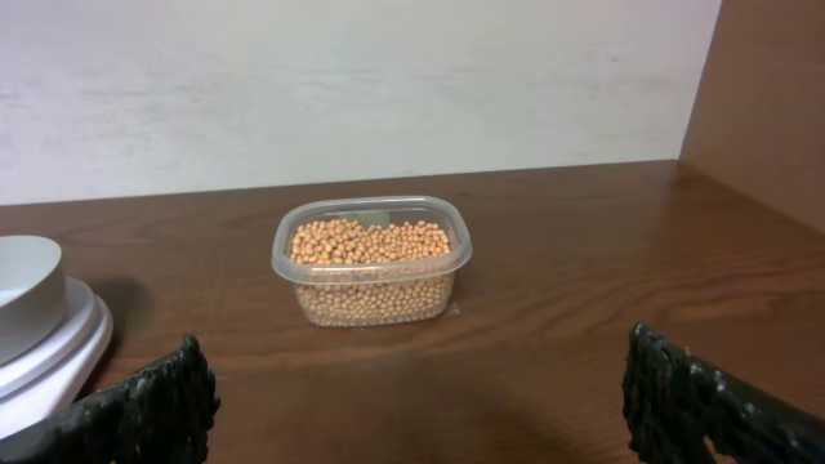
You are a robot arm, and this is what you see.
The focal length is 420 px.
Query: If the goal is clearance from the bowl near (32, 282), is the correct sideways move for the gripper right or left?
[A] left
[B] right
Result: [B] right
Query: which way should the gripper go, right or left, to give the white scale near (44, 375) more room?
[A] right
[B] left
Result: [A] right
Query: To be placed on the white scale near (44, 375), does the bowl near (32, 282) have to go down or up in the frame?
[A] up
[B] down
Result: [B] down
